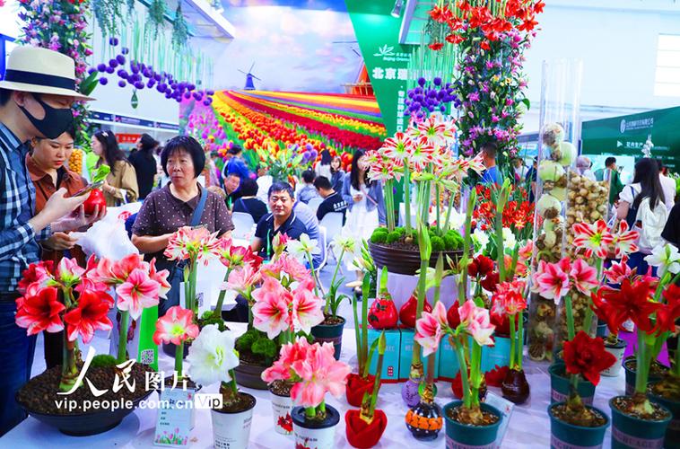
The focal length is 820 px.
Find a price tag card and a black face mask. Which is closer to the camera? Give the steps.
Price tag card: pixel (174, 418), depth ≈ 244.9 cm
Black face mask: pixel (50, 119), depth ≈ 293.9 cm
Depths: 244.9 < 293.9
Answer: price tag card
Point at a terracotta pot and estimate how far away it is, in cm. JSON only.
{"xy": [404, 259], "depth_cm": 306.5}
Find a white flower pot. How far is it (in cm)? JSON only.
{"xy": [282, 413], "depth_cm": 251.8}
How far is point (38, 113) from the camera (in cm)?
292.3
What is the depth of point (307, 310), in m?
2.416
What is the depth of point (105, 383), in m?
2.551
